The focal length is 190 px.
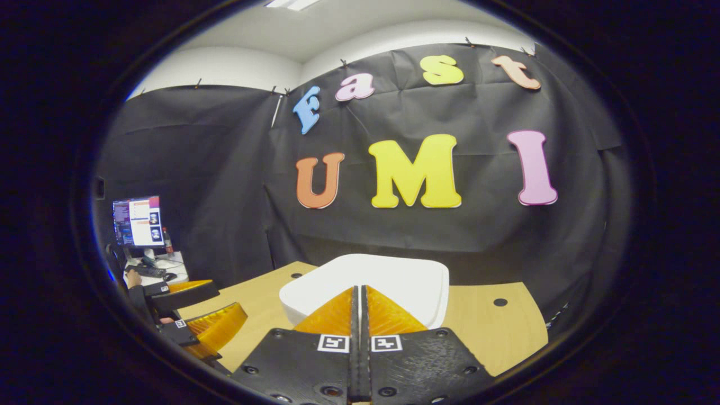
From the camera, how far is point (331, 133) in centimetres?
83.1

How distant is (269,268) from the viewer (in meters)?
1.05

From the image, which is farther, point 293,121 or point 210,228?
point 293,121

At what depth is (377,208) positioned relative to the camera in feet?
2.40

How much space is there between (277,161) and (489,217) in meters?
1.17

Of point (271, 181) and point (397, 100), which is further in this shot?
point (271, 181)

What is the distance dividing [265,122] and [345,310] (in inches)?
54.29

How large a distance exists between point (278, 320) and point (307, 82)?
149.5 centimetres

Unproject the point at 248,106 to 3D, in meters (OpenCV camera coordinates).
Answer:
(-0.816, -0.828, 0.875)

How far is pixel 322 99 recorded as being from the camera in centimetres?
84.9

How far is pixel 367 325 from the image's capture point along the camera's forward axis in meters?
0.08

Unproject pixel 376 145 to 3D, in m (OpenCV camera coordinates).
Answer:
(0.056, -0.299, 0.706)

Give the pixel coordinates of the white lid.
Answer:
(393,280)

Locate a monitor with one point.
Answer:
(137, 221)

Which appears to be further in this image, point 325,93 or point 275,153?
point 275,153

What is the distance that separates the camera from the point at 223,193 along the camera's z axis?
2.758ft

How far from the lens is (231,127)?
823mm

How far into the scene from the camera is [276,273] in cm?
76.9

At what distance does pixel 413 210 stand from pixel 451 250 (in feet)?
0.72
